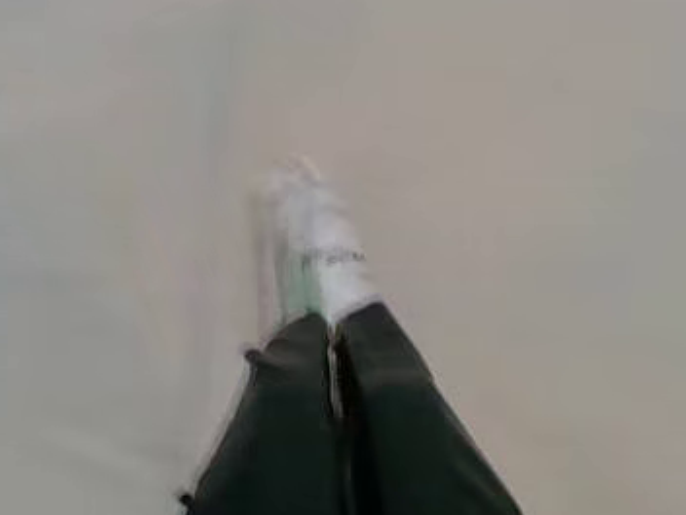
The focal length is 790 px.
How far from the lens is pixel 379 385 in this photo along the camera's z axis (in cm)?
7.6

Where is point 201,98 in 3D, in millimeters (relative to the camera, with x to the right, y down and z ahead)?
(-46, -52, 253)

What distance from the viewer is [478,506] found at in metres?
0.069

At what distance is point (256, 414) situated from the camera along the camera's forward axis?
0.241 ft

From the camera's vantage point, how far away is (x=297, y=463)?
6.8 centimetres

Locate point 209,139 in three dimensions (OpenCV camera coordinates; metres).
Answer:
(-0.041, -0.036, 0.238)

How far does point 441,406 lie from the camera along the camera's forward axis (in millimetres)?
76

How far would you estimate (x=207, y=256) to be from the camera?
0.676ft

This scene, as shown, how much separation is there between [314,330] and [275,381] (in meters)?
0.013

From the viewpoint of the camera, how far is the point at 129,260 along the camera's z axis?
0.206 m

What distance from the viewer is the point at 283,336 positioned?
9.1 centimetres

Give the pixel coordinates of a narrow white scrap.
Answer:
[314, 233]
